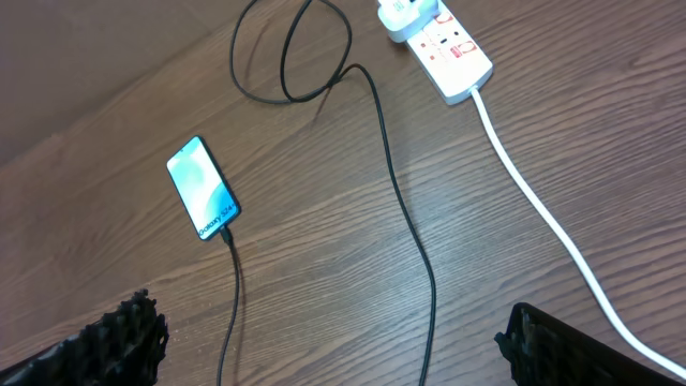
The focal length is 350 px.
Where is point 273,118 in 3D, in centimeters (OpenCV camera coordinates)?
(-9.7, -10.8, 51.4)

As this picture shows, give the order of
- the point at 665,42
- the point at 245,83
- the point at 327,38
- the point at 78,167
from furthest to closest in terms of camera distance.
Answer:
the point at 78,167 → the point at 245,83 → the point at 327,38 → the point at 665,42

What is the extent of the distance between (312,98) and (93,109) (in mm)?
472

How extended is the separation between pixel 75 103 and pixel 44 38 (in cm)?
15.5

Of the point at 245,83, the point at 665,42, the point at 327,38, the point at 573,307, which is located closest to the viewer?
the point at 573,307

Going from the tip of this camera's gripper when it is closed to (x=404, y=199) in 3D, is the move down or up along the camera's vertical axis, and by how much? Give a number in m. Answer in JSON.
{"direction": "up", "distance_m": 0.025}

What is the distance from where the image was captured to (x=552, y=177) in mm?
370

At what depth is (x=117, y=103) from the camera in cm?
65.0

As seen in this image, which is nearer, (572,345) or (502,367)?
(572,345)

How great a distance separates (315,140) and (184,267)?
264 mm

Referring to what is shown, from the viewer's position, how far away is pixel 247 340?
44.3 centimetres

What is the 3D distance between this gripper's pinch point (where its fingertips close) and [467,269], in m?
0.32

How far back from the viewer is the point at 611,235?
0.34m

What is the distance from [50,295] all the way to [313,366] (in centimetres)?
49.2

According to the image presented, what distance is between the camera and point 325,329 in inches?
16.25

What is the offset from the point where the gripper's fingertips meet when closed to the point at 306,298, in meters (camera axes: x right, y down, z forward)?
(-0.042, 0.098, 0.336)

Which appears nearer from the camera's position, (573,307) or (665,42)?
(573,307)

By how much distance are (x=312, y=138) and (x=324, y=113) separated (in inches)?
1.58

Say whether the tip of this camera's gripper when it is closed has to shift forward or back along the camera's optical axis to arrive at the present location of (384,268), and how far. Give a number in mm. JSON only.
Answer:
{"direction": "forward", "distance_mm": 312}

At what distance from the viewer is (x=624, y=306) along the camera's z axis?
0.32 m

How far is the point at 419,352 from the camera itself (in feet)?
1.22

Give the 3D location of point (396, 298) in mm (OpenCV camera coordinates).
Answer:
(64, 121, 394)

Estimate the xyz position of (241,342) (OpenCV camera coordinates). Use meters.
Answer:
(-0.126, 0.194, 0.445)

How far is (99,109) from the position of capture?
665mm

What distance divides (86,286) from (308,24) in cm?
55.1

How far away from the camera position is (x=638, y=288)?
12.68 inches
